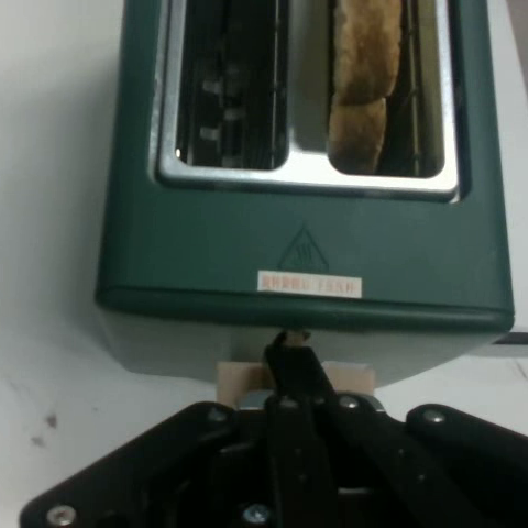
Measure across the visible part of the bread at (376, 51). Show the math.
Physical size ≈ 1.8 cm
Endpoints: (335, 51), (400, 52)
Size in the image = √((400 - 335)² + (52 - 51)²) = 65 px
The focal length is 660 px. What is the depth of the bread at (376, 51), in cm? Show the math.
Depth = focal length × physical size / size in the image = 660 × 1.8 / 65 = 18.3 cm
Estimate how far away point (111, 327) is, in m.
0.225
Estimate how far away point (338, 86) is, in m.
0.203
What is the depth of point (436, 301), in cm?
19.4
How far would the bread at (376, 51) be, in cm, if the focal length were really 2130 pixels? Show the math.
Depth = focal length × physical size / size in the image = 2130 × 1.8 / 65 = 59.0 cm
